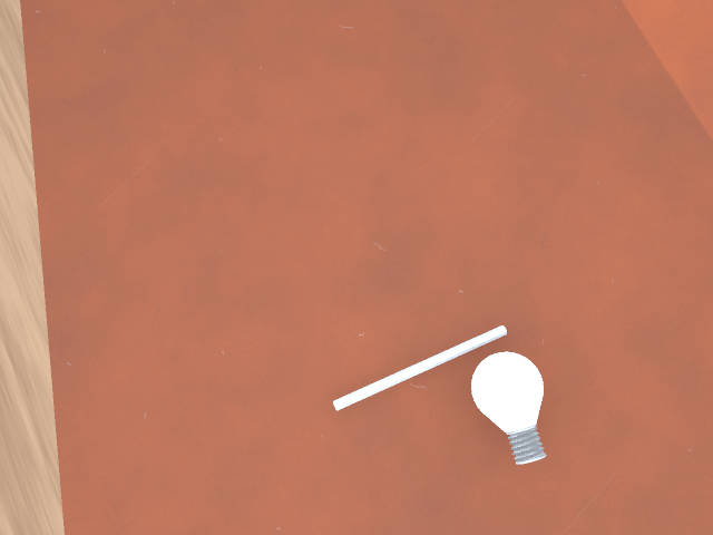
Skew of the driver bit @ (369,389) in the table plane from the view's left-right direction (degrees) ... 24
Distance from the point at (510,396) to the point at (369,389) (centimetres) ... 6
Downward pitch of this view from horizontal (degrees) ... 78
